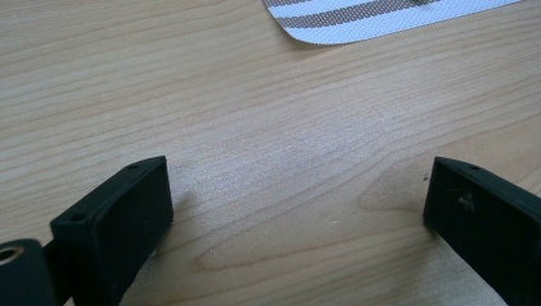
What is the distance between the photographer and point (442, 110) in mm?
120

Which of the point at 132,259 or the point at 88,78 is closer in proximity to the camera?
the point at 132,259

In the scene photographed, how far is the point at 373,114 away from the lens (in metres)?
0.119

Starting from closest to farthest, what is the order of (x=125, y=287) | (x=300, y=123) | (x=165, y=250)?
(x=125, y=287) < (x=165, y=250) < (x=300, y=123)

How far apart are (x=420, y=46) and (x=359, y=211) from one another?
93mm

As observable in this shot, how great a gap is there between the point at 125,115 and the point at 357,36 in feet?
0.381

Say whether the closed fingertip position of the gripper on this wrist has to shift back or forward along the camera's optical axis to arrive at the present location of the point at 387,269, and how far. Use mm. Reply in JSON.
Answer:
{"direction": "back", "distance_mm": 22}

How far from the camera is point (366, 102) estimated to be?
0.121 metres

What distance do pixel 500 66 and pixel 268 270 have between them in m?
0.142

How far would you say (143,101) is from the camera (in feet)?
0.398

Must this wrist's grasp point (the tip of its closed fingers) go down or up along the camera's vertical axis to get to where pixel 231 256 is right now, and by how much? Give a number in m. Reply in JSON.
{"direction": "down", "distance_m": 0.027}

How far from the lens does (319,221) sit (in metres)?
0.098

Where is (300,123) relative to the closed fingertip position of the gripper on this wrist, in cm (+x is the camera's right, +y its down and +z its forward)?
(0.3, -2.0, 0.3)

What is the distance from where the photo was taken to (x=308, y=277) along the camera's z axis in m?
0.090

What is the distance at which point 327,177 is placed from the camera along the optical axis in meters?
0.105

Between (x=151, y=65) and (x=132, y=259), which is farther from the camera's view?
(x=151, y=65)

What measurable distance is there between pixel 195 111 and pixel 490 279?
0.112 meters

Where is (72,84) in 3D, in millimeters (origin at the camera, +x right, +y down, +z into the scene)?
(-91, -31, 125)

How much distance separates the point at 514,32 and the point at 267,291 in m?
0.174

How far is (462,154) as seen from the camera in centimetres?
11.0

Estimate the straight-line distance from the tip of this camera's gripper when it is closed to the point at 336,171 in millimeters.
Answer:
17

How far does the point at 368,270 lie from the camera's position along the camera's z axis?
0.091 m

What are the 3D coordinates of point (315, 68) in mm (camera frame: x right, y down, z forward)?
(21, -40, 130)

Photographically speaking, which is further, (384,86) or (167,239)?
(384,86)

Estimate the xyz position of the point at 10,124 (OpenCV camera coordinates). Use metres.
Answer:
(-0.110, -0.012, 0.116)

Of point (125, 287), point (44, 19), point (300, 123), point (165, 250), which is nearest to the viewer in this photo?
point (125, 287)

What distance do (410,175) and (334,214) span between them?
0.034 metres
